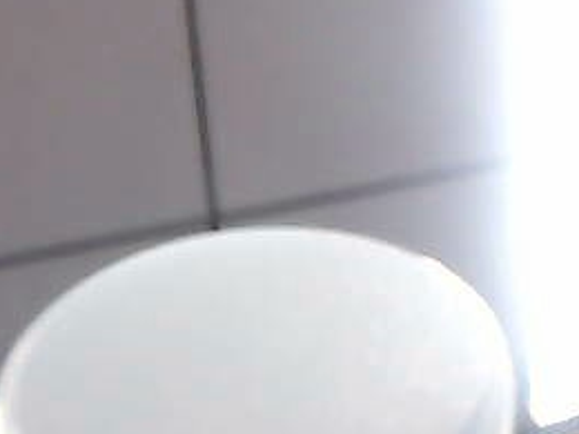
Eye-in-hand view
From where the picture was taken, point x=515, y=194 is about 1.83 meters away.
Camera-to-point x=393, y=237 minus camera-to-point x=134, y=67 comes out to 0.24 meters.
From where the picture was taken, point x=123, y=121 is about 1.55 meters away.
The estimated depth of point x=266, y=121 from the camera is 1.63 meters.
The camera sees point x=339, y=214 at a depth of 1.73 meters.
